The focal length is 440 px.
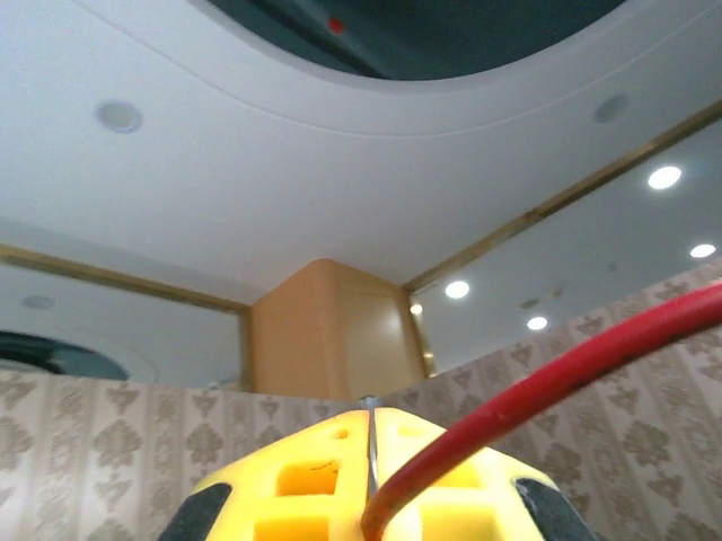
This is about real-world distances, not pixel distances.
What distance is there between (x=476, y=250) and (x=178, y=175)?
1.667 metres

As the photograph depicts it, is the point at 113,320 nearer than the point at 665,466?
No

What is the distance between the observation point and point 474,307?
2618 mm

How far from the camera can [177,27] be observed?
1241mm

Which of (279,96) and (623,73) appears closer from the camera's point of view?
(279,96)

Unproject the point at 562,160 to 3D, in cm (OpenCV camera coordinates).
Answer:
(93.7, -52.6, 207.4)

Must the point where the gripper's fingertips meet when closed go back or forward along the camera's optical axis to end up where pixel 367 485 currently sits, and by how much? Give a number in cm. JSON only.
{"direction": "back", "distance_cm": 3.0}

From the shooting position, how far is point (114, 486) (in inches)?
24.51

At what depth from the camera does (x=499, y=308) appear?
252.3 centimetres

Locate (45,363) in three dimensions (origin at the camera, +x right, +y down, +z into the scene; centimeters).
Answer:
(-199.7, 57.7, 271.9)

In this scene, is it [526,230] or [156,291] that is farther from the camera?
[526,230]

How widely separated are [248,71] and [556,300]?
1858 mm

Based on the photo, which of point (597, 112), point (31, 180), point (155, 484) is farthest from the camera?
point (597, 112)

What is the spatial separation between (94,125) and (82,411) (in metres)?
1.182

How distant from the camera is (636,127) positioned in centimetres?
197.3

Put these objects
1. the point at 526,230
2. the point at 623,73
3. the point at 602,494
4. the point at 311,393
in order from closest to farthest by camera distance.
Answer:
the point at 602,494 < the point at 623,73 < the point at 311,393 < the point at 526,230

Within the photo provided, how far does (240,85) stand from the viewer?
1.430m

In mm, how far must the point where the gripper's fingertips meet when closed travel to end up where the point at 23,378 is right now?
706

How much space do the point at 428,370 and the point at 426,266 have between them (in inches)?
24.86

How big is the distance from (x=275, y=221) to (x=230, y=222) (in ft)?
0.668

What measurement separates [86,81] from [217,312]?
1462mm

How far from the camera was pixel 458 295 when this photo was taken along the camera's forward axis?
2.693 metres

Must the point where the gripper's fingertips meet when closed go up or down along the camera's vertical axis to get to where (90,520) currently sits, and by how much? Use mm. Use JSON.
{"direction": "down", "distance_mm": 301}

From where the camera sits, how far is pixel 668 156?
2.090 meters

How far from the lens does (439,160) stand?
1912 millimetres

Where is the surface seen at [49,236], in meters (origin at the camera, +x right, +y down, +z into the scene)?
(-1.345, -0.150, 1.852)

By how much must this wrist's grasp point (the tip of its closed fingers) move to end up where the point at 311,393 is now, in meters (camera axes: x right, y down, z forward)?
(-0.260, 0.565, 2.051)
